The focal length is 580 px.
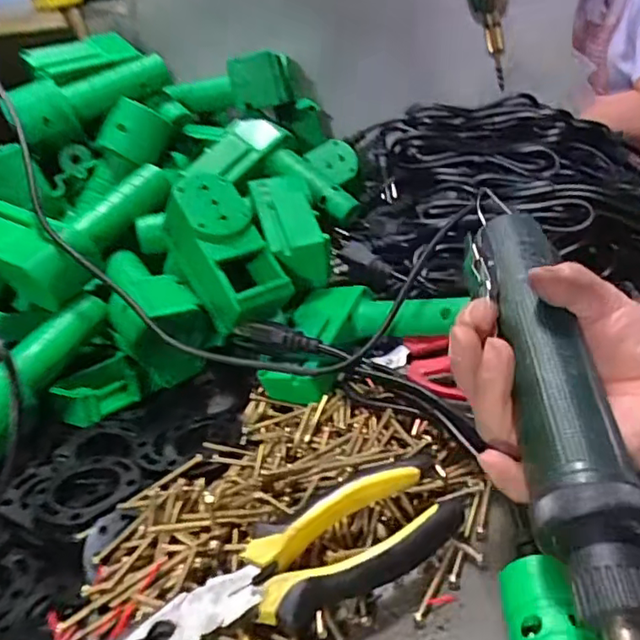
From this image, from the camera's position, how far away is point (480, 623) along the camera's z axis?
0.253 m

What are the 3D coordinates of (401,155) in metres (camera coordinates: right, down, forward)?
(0.085, -0.171, 0.584)

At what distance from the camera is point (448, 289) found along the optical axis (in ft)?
1.607

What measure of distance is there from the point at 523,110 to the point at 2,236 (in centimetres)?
49.1

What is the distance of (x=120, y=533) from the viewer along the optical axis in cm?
32.1

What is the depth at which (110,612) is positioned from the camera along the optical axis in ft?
0.926

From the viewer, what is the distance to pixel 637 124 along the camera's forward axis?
34.14 inches

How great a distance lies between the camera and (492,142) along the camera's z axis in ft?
1.838

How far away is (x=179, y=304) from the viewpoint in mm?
447

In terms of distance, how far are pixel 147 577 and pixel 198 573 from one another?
0.026 m

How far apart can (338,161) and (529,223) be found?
31.1cm

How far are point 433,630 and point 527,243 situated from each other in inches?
7.53

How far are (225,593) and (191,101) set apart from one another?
1.813 feet

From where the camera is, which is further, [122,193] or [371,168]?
[371,168]

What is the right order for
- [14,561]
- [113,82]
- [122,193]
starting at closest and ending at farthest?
1. [14,561]
2. [122,193]
3. [113,82]

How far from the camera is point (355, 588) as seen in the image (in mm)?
263

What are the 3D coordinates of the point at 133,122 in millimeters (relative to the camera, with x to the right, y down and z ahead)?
(-172, -184, 542)

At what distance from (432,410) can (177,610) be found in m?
0.170

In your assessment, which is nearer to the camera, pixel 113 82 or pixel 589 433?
pixel 589 433

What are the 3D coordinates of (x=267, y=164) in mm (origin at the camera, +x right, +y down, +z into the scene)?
(-52, -155, 568)

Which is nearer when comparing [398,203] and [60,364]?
[60,364]

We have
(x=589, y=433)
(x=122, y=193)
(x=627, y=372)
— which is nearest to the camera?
(x=589, y=433)

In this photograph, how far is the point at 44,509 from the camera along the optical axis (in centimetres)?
34.8
